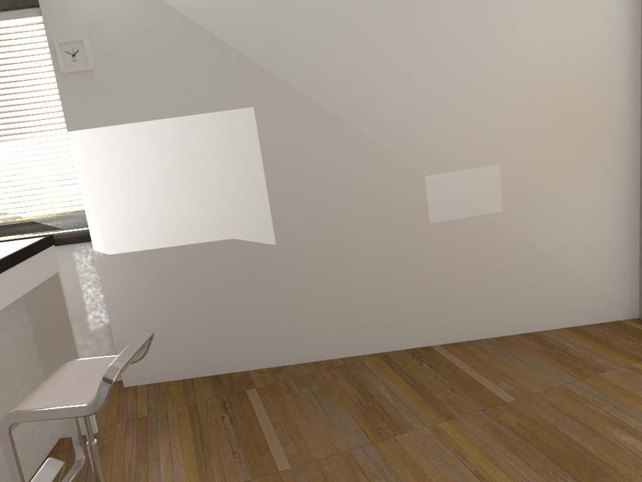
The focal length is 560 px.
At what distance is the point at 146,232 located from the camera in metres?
3.40

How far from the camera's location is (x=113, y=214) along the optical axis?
3.36m

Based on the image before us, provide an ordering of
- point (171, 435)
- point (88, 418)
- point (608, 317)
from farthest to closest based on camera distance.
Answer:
point (608, 317), point (171, 435), point (88, 418)

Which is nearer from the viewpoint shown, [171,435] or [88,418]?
[88,418]

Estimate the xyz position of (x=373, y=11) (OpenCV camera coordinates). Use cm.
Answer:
(30, -131, 318)

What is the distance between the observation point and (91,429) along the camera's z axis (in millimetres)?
2058

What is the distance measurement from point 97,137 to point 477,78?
2.27 meters

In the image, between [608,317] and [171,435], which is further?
[608,317]

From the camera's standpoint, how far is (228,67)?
10.5 feet

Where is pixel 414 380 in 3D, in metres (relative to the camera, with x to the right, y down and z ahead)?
(0.54, 0.81, 3.23)

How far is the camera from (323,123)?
3.31 meters

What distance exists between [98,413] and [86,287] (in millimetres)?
795

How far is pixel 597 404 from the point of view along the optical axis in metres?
2.77

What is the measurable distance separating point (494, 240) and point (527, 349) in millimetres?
702

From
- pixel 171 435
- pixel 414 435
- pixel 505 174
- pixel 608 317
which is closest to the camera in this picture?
pixel 414 435

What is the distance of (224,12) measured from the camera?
3.15 metres

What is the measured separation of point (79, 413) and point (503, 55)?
2.89 meters

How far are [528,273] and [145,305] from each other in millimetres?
2454

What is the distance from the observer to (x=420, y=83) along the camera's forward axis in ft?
10.8

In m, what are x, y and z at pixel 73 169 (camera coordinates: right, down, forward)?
(-1.61, -0.46, 3.60)

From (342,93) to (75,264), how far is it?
1.99 metres

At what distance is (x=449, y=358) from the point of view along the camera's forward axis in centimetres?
344

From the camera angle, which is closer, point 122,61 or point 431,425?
point 431,425
